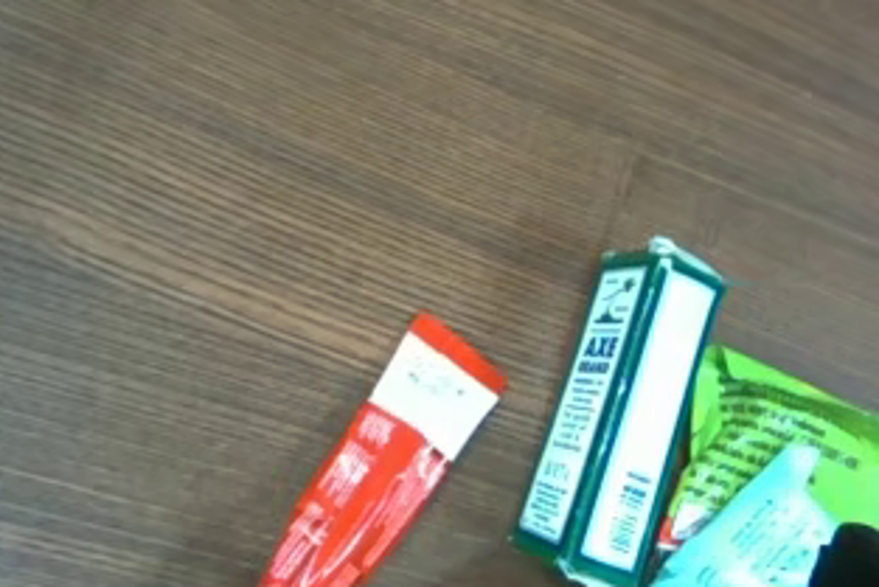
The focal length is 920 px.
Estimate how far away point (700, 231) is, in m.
0.307
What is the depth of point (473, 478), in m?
0.276
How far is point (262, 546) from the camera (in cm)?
25.7
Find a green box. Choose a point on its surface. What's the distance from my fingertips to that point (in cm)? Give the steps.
Where the fingertips would meet: pixel (355, 578), depth: about 9.5 cm
Green box: pixel (616, 447), depth: about 25.1 cm
Forward = object depth - fingertip depth = 25.1 - 9.5 = 15.6 cm
Right of the fingertips: about 7.0 cm
Down from the fingertips: about 1.9 cm
Straight-line distance = sqrt(forward^2 + right^2 + down^2) = sqrt(15.6^2 + 7.0^2 + 1.9^2) = 17.2 cm
